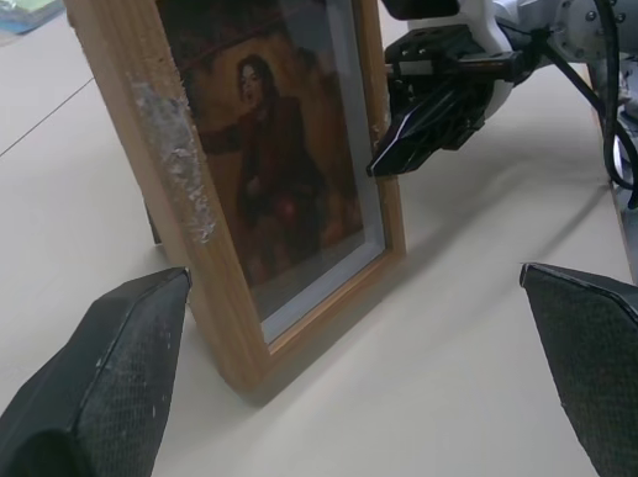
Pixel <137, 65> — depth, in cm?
14.5

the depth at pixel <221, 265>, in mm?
185

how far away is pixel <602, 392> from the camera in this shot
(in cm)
7.7

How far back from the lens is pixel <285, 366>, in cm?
22.7

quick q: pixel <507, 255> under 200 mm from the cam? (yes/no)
No.

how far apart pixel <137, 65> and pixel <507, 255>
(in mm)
227

